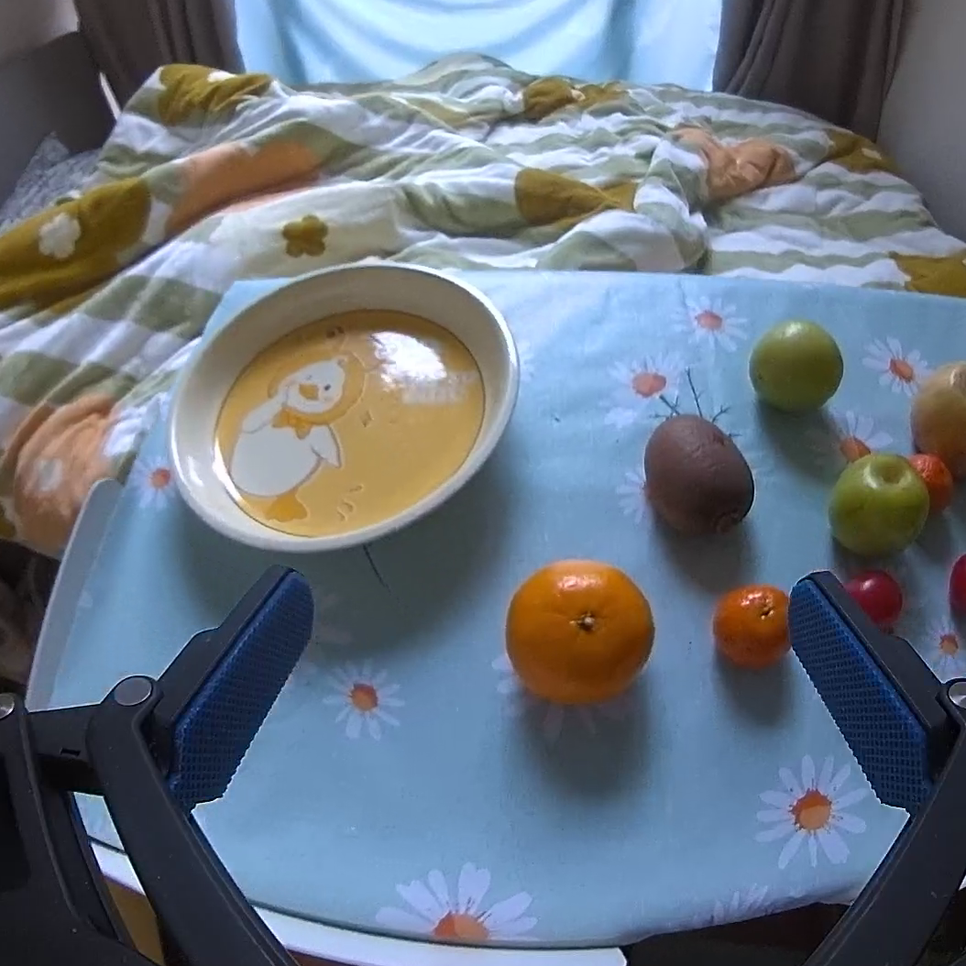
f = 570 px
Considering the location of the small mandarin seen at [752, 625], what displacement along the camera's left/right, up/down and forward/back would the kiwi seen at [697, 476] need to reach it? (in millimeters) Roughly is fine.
right 16, down 58 and back 43
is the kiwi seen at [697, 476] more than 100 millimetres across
No
